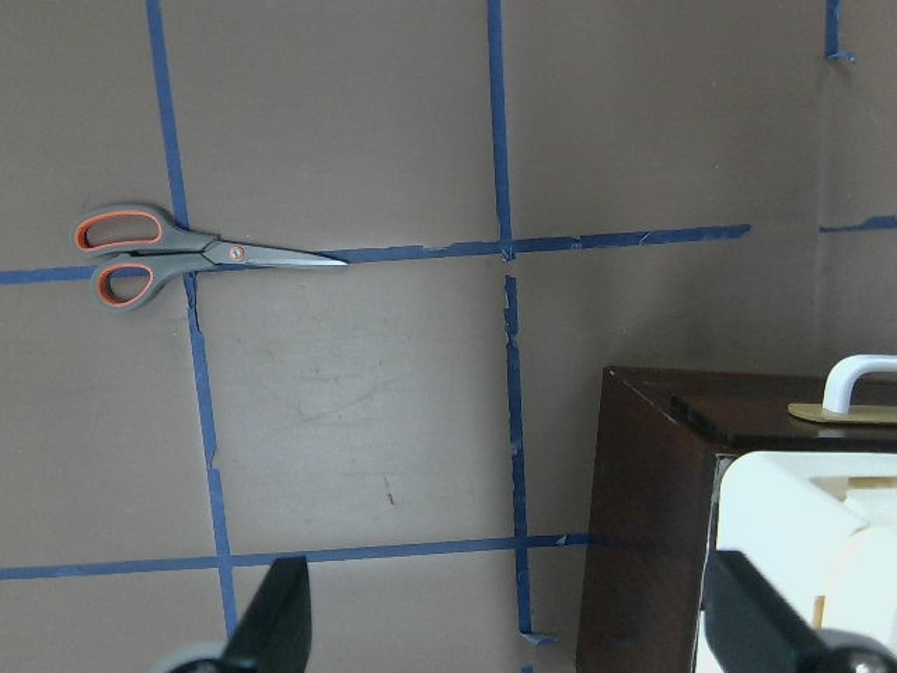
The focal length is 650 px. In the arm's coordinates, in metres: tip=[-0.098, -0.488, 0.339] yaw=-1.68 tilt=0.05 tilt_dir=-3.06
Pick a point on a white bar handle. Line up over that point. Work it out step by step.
White bar handle: at (851, 368)
Spot straight below the gripper: (464, 343)
Gap right in the picture ≈ 0.201 m
Gap up in the picture ≈ 0.010 m (measured parallel to the ground, though from here the point appears below the landing spot)
Picture right, in the arm's axes = (cos(yaw), sin(yaw)) = (cos(-1.68), sin(-1.68)) = (-0.109, -0.994)
Picture up, in the arm's axes = (-sin(yaw), cos(yaw)) = (0.994, -0.109)
Move = gap right * picture right + gap up * picture up = 0.201 * (-0.109, -0.994) + 0.010 * (0.994, -0.109) = (-0.012, -0.201) m
Target = tip + move = (-0.098, -0.488) + (-0.012, -0.201) = (-0.110, -0.689) m
Distance to move = sqrt((-0.012)^2 + (-0.201)^2) = 0.201 m
Lined up already (within 0.02 m)? 0.201 >= 0.02, so no
